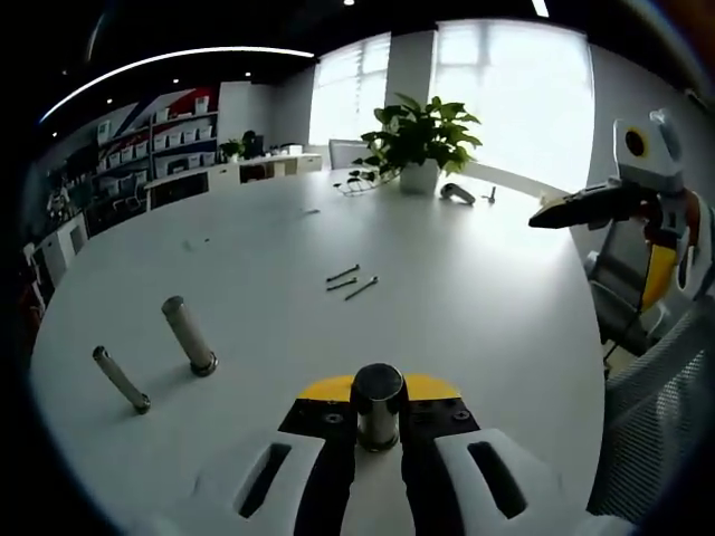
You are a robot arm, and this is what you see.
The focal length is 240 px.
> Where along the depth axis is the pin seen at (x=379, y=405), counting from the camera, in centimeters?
8.8 cm or so.
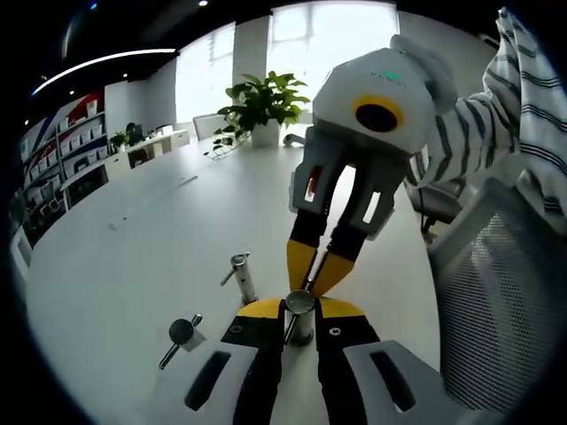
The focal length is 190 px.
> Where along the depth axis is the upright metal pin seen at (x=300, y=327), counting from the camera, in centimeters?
12.1 cm or so.
